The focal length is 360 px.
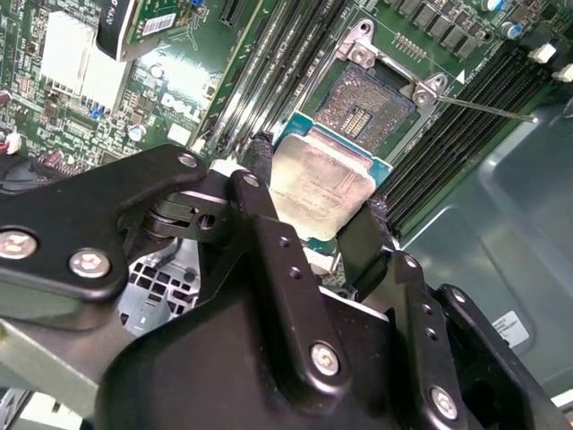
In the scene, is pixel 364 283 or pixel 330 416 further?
pixel 364 283

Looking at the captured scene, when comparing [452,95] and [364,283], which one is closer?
[364,283]

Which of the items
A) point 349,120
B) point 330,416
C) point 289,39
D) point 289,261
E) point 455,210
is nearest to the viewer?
point 330,416

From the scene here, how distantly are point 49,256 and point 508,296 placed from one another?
0.202 meters

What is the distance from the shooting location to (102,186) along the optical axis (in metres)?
0.078

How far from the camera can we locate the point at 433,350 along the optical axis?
8.0cm

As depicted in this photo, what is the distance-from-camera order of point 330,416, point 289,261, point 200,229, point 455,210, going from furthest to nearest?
point 455,210 > point 200,229 > point 289,261 > point 330,416

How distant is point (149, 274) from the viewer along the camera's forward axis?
0.313 meters

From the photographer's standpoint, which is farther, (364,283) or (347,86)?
(347,86)

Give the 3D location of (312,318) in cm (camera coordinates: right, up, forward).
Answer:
(0.5, -2.0, 6.9)

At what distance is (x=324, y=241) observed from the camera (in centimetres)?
16.1

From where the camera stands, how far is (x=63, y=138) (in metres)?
0.243

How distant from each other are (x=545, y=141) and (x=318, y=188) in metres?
0.160

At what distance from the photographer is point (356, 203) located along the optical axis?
0.147 metres

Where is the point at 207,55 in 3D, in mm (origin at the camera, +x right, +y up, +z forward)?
(-46, 93, 209)

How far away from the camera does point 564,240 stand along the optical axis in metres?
0.171

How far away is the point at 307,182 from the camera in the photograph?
5.60 inches

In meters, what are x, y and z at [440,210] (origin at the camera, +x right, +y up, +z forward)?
(0.114, 0.002, 0.259)

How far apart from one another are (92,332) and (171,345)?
16 mm

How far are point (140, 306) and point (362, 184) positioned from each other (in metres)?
0.225

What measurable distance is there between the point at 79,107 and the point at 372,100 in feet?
0.618

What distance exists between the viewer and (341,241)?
15.4 centimetres

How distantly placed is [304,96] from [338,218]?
100 mm
